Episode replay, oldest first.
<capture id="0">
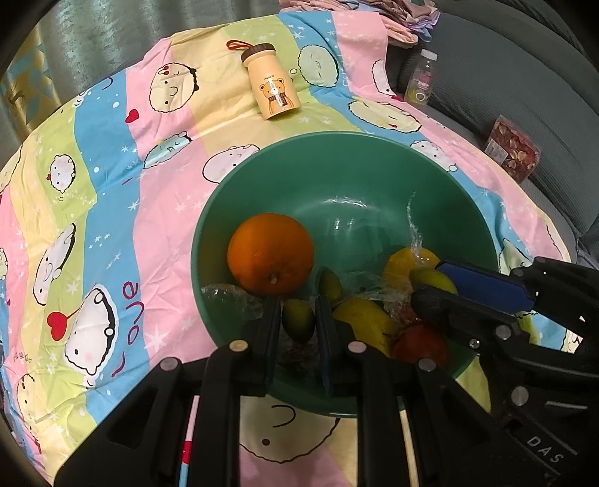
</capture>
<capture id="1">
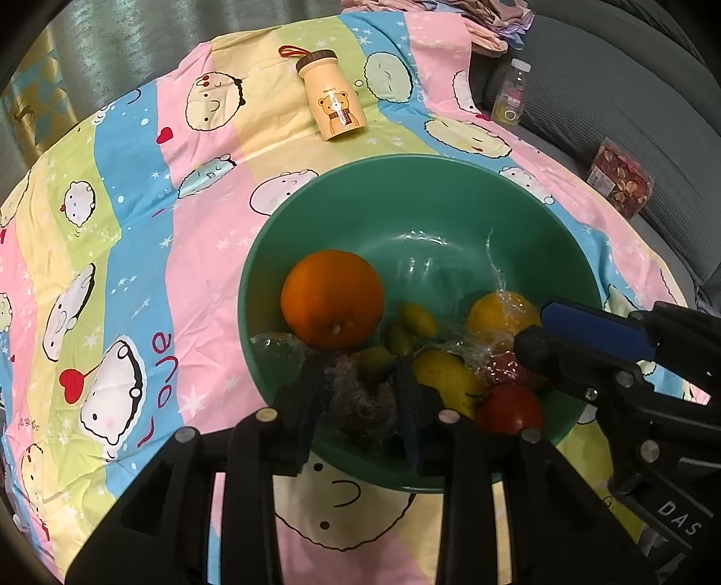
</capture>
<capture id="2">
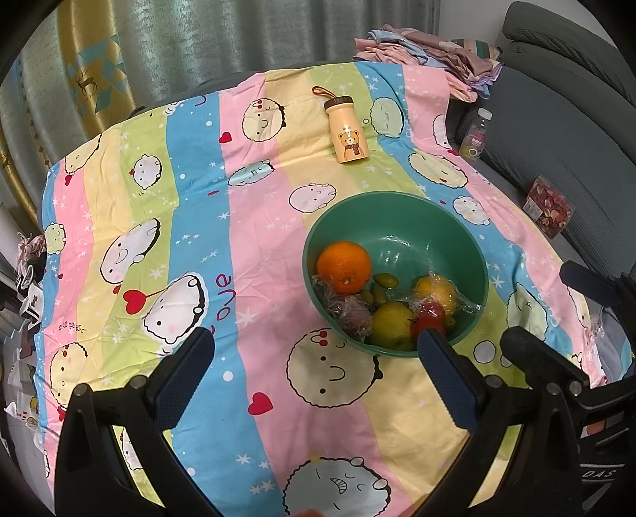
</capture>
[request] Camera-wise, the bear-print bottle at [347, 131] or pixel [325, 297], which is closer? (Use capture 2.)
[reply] pixel [325, 297]
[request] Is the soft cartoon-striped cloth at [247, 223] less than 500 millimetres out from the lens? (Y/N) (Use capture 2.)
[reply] Y
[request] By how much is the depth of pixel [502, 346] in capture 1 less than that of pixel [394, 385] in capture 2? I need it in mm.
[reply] 97
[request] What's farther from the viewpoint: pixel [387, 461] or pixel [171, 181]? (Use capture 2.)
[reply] pixel [171, 181]
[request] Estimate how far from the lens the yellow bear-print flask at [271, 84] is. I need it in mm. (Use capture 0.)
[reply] 308
